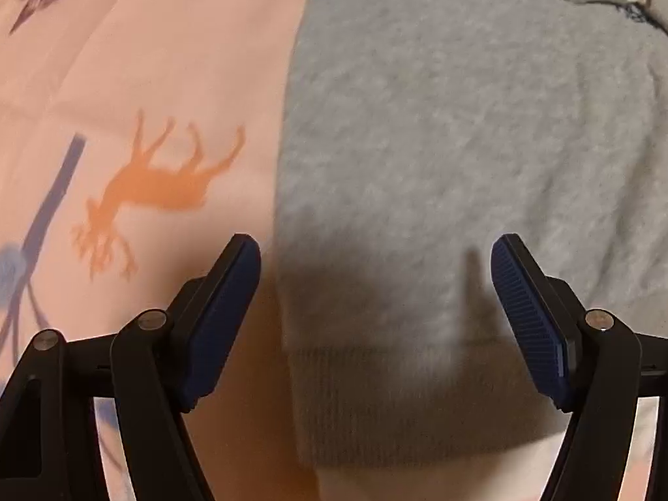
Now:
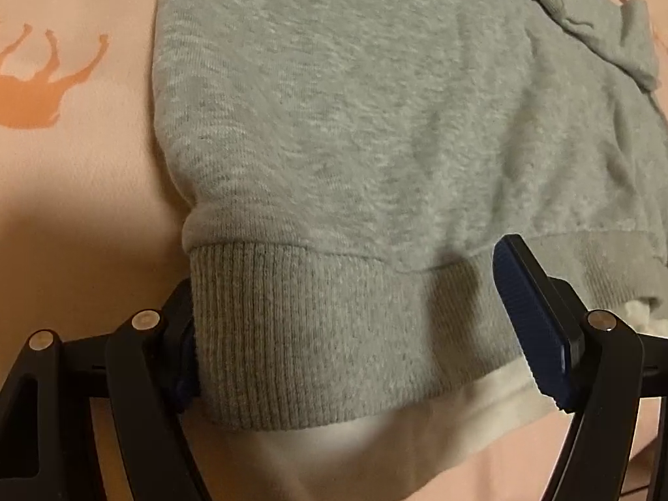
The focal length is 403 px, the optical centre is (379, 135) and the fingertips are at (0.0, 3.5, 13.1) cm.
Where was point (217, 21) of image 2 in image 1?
[339, 110]
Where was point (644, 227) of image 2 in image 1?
out of view
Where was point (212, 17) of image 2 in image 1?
[335, 106]
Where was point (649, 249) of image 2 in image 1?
out of view
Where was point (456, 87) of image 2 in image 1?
[573, 146]
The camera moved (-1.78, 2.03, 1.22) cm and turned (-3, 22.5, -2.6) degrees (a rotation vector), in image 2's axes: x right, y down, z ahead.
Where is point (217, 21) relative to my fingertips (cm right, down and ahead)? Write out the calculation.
In image 1: (339, 110)
Lens distortion: too large to triangulate
Depth ≈ 13.2 cm
Right of the camera ≈ -5.8 cm
Down from the camera ≈ -4.1 cm
From the fingertips = (right, down, depth) - fingertips = (-5.8, -4.1, 13.2) - (0.0, 3.5, 13.1) = (-5.8, -7.6, 0.1) cm
Is that point where the fingertips would close? no
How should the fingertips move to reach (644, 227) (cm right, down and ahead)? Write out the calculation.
In image 1: out of view, so can't triangulate
Depth ≈ 18.2 cm
Right of the camera ≈ 14.5 cm
Down from the camera ≈ 5.0 cm
From the fingertips = (right, down, depth) - fingertips = (14.5, 5.0, 18.2) - (0.0, 3.5, 13.1) = (14.5, 1.5, 5.1) cm
Is that point where the fingertips would close? no
